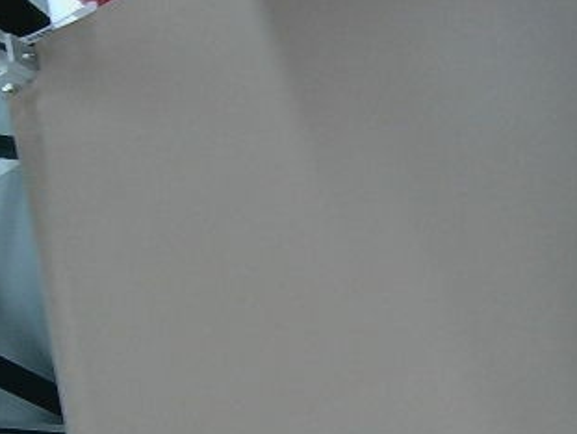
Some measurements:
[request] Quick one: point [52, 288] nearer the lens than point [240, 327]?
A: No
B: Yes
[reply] A
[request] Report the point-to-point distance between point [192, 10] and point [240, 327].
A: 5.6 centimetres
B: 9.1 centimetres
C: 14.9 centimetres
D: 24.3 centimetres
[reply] D
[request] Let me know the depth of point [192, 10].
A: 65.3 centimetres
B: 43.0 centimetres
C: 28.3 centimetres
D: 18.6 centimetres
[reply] A
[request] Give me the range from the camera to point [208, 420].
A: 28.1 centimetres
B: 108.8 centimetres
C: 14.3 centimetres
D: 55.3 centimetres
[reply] D
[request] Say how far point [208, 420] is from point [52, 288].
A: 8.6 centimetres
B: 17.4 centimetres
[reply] B
